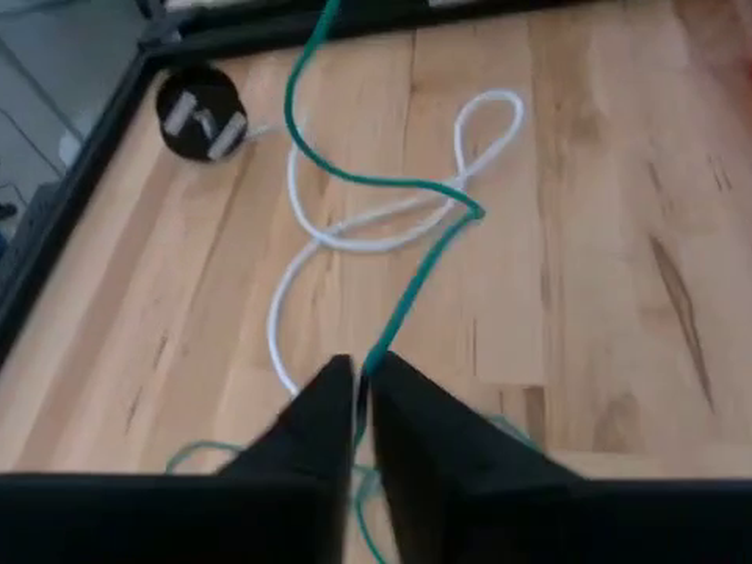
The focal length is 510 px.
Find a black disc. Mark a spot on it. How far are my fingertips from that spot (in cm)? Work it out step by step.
Where the fingertips would meet: pixel (367, 375), depth ≈ 11.0 cm
Black disc: pixel (199, 107), depth ≈ 38.0 cm
Ahead = object depth − fingertip depth = 38.0 − 11.0 = 27.0 cm
Right of the fingertips ≈ -10.1 cm
Down from the fingertips ≈ -15.4 cm
Straight-line distance = √(ahead² + right² + down²) = √(27.0² + (-10.1)² + (-15.4)²) = 32.7 cm
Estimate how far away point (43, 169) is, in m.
1.859
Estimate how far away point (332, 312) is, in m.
0.309
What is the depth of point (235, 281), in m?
0.344
